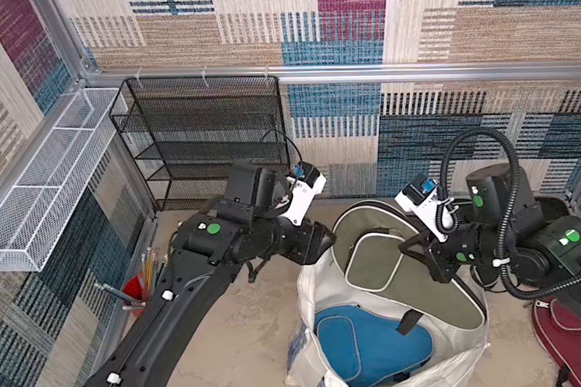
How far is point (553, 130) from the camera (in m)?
1.114
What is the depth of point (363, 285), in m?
0.772
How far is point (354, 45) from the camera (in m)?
0.927
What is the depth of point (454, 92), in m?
1.029
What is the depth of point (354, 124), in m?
1.092
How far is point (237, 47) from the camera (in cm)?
92.5
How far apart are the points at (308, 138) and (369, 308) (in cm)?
45.9
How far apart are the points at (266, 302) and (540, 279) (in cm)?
68.4
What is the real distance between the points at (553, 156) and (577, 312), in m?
0.814
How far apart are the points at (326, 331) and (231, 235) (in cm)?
47.8
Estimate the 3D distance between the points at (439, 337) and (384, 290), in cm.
24.7
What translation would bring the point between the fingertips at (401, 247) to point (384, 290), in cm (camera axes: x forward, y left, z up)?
6.7, 2.2, -7.6
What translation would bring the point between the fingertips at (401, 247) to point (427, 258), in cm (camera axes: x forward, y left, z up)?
-10.3, -2.2, -1.4
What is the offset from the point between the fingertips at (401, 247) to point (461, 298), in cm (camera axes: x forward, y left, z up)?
-2.4, -8.8, -7.9
